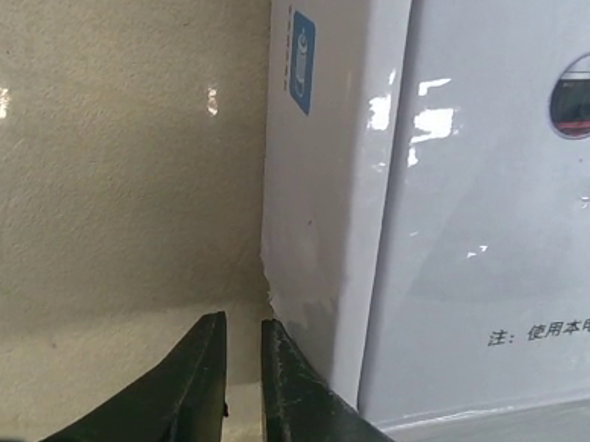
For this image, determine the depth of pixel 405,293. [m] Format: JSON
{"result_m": 0.109}
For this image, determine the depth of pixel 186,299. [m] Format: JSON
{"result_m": 0.162}
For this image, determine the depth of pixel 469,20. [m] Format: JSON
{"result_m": 0.088}
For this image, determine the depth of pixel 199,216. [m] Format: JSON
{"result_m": 0.151}
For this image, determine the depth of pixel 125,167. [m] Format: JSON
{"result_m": 0.140}
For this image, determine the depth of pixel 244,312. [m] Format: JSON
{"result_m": 0.168}
